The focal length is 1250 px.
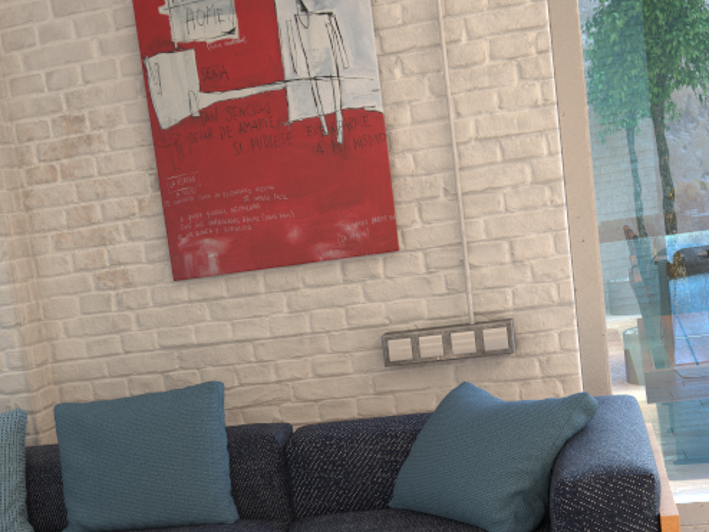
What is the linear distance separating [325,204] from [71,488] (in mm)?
1193

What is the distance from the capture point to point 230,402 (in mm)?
4143

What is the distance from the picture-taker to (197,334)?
415 cm

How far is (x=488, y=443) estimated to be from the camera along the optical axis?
127 inches

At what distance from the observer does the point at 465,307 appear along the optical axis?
3995 millimetres

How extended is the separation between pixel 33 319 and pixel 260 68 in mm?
1120

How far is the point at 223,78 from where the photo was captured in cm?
404

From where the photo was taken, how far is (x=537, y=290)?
156 inches

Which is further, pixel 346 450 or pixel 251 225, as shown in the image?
pixel 251 225

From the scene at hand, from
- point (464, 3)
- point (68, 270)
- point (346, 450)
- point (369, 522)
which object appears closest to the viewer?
point (369, 522)

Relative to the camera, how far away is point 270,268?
4089mm

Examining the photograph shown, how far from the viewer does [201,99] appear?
4.06 m

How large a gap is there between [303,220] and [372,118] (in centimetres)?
37

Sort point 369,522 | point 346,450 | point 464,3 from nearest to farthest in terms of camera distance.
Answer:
point 369,522 → point 346,450 → point 464,3

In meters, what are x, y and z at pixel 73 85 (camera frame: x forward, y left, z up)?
(4.16, 0.92, 0.59)

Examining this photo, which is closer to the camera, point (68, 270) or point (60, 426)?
point (60, 426)

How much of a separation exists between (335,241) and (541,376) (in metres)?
0.77

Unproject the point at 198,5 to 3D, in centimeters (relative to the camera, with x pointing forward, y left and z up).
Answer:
(404, 49, 81)

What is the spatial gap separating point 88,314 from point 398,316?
105cm

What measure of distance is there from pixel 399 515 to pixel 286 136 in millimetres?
1293

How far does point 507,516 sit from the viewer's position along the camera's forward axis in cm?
308

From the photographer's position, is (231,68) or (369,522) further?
(231,68)

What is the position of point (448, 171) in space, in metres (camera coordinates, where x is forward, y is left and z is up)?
(3.98, -0.28, 0.28)
